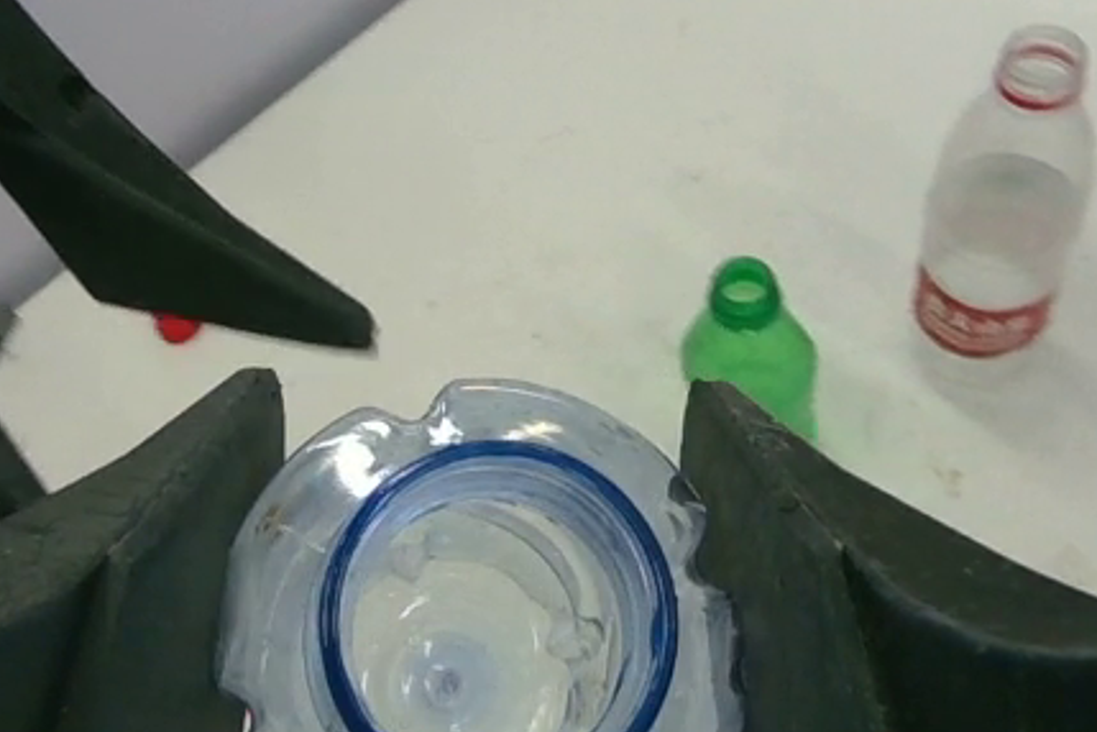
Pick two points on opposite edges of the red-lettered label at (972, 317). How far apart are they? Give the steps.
Actual size ≈ 5.7 cm
Edges: (916, 306), (1038, 332)
Size in the image = sqrt((1038 - 916)^2 + (332 - 306)^2) = 125 px
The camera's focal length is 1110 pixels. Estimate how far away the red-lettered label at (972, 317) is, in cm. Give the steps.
Depth = focal length * actual size / size in the image = 1110 * 5.7 / 125 = 50.6 cm
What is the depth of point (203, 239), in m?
0.229
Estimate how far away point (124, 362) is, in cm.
71.1
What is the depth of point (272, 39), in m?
0.798
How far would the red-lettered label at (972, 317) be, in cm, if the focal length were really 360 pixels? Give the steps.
Depth = focal length * actual size / size in the image = 360 * 5.7 / 125 = 16.4 cm
